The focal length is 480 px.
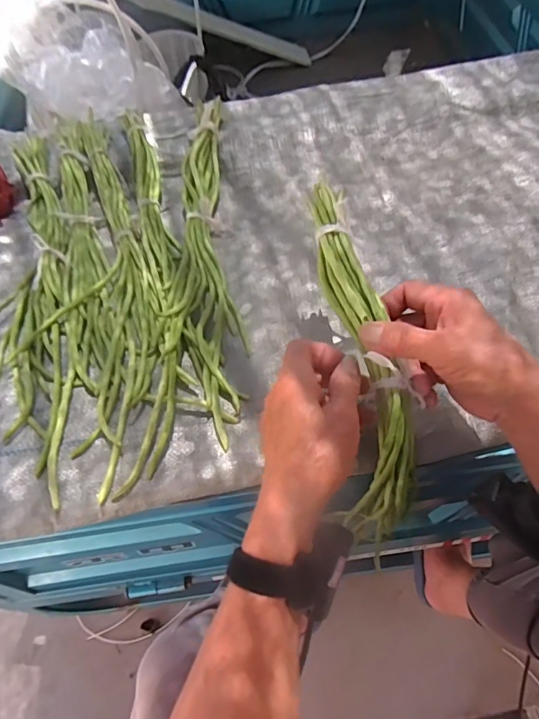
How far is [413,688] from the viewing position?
95.1cm

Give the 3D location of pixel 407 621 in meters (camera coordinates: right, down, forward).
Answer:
(0.311, 0.593, 0.996)

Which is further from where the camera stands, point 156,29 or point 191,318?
point 156,29

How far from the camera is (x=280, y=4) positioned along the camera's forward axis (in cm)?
153.6

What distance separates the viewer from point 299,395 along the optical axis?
13.35 inches

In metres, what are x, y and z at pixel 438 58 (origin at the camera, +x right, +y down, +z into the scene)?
(0.530, -0.912, 1.570)

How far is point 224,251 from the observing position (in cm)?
62.2

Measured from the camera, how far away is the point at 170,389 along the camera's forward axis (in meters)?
0.469

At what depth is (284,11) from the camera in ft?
5.072

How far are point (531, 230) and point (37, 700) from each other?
138.7cm

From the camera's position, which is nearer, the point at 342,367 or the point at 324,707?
the point at 342,367

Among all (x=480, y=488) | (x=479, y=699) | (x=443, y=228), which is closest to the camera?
(x=480, y=488)

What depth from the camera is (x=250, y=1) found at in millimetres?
1528

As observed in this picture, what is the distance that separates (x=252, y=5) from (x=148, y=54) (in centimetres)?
67.0

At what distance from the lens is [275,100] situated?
0.778 meters

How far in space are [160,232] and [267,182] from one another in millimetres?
173

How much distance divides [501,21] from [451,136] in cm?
78.3

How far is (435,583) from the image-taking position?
2.442ft

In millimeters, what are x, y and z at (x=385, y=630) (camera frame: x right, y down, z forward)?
(265, 624, 1013)

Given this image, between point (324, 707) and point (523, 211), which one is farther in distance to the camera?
point (324, 707)

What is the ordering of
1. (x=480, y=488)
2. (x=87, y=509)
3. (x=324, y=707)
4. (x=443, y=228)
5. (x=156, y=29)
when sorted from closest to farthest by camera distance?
1. (x=480, y=488)
2. (x=87, y=509)
3. (x=443, y=228)
4. (x=324, y=707)
5. (x=156, y=29)

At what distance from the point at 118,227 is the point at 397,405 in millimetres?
437

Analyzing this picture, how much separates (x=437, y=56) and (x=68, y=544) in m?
1.707
